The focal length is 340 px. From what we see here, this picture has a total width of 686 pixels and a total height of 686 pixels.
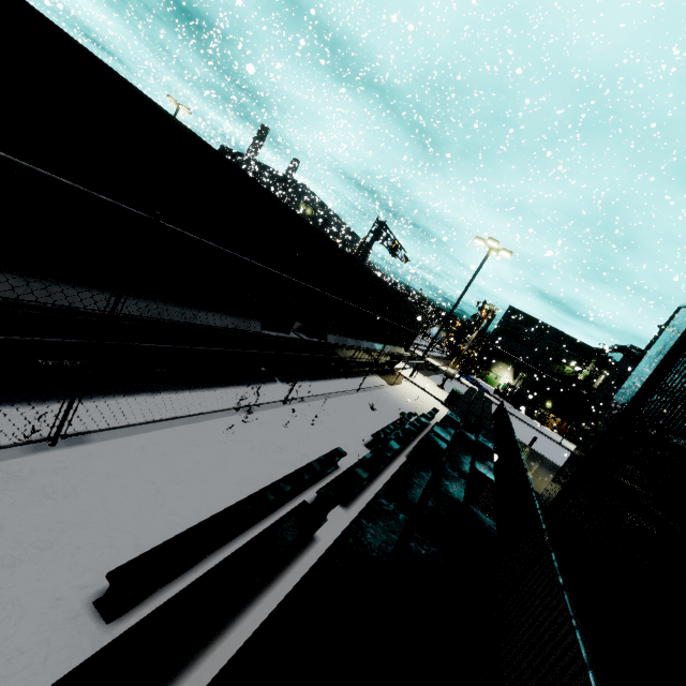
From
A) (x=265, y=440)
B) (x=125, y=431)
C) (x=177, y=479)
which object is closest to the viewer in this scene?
(x=177, y=479)

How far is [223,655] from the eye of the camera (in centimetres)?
323

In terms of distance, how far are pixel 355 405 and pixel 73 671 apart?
390 inches

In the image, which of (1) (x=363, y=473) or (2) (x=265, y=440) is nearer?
(1) (x=363, y=473)

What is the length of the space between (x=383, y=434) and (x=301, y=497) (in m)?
4.23

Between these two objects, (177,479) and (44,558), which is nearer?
(44,558)

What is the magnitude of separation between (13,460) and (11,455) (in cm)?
9

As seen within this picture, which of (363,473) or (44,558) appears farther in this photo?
(363,473)

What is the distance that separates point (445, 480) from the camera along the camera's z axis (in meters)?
3.21

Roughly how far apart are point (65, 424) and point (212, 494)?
7.01ft

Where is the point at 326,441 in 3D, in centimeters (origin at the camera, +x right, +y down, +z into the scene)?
(-41, 239, 838)

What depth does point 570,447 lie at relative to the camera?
38344 millimetres

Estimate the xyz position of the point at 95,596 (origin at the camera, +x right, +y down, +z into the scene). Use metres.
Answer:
(-2.24, 2.30, 3.11)

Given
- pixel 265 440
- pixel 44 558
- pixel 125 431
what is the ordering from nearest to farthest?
pixel 44 558
pixel 125 431
pixel 265 440

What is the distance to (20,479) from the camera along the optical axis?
3.71 m

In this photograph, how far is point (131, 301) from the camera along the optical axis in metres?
4.94

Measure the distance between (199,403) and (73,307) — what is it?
2613mm

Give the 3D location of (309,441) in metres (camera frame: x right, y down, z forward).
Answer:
(-0.78, 2.27, 7.93)

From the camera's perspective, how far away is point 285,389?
9617 mm

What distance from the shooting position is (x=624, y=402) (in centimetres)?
683

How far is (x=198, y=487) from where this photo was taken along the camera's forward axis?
194 inches

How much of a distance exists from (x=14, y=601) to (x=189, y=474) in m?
2.30

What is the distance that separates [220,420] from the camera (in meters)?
6.73
